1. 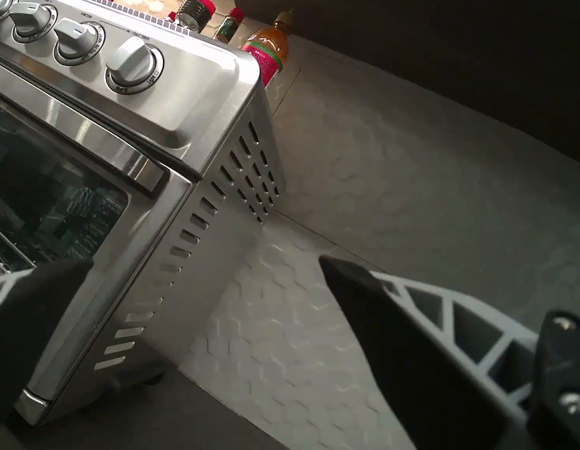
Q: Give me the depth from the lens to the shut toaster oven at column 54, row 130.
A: Roughly 0.250 m from the viewpoint.
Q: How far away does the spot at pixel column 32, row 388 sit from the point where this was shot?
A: Approximately 0.236 m.
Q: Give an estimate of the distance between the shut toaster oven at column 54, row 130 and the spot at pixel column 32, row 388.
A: 0.187 m or so.
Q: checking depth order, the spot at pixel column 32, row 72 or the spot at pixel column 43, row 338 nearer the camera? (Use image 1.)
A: The spot at pixel column 43, row 338 is closest.
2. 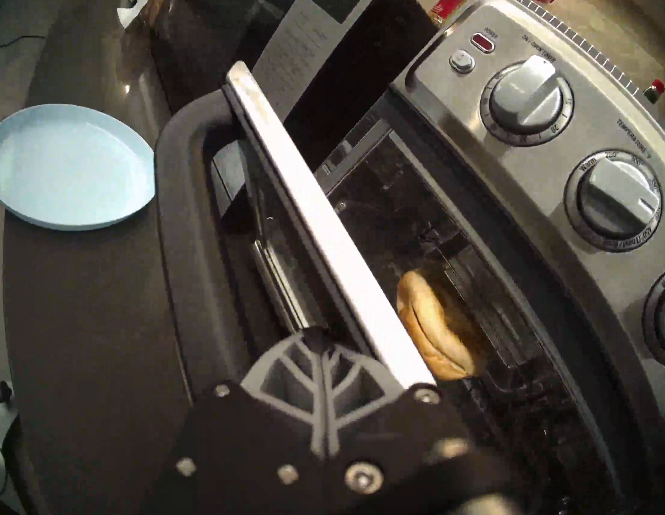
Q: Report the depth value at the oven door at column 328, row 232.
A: The depth is 0.105 m.
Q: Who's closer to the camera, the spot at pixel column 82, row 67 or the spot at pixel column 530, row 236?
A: The spot at pixel column 530, row 236 is in front.
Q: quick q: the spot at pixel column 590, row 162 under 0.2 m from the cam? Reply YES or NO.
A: YES
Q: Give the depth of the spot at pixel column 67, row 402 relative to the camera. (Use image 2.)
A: Looks like 0.162 m.
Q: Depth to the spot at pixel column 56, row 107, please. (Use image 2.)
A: 0.259 m or so.
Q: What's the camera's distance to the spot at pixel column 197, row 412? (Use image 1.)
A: 0.507 m from the camera.
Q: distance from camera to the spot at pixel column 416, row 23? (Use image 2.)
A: Approximately 0.203 m.
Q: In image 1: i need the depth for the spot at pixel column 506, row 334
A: Depth: 0.077 m.
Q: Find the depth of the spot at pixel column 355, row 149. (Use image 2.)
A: 0.228 m, roughly.
